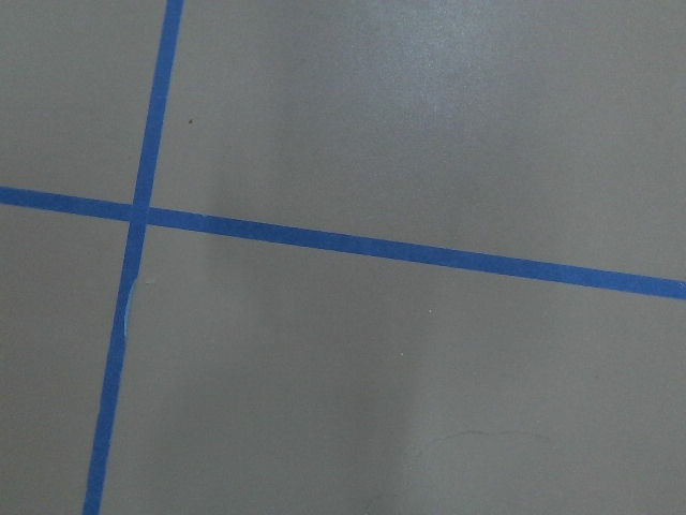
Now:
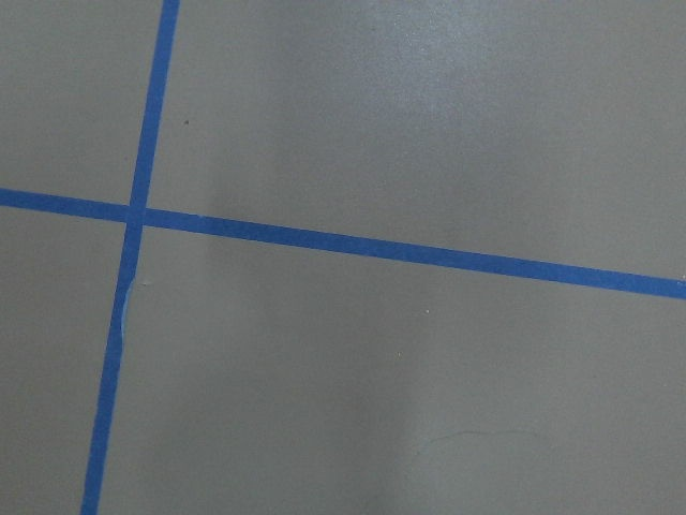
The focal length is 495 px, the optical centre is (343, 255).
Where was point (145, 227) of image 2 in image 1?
[148, 226]
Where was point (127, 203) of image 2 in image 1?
[130, 202]
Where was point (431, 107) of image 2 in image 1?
[434, 108]
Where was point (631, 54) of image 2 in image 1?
[635, 55]
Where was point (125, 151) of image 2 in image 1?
[129, 150]
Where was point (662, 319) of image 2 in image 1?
[665, 320]
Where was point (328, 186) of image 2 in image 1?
[331, 185]
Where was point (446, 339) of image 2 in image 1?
[448, 339]
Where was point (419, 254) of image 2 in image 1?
[422, 254]
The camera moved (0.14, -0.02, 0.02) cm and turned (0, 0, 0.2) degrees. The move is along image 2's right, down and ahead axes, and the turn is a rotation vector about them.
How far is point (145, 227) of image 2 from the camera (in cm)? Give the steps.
In image 1: (148, 226)
Lens distortion: small
Without the rotation = (148, 226) rotated by (0, 0, -0.2) degrees = (148, 227)
Shift in x = 148 − 145 = 3 px, too small to triangulate
Estimated depth ≈ 28.8 cm
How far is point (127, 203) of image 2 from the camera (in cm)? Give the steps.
In image 1: (130, 202)
Lens distortion: small
Without the rotation = (130, 202) rotated by (0, 0, -0.2) degrees = (130, 203)
Shift in x = 130 − 127 = 3 px, too small to triangulate
Estimated depth ≈ 28.8 cm
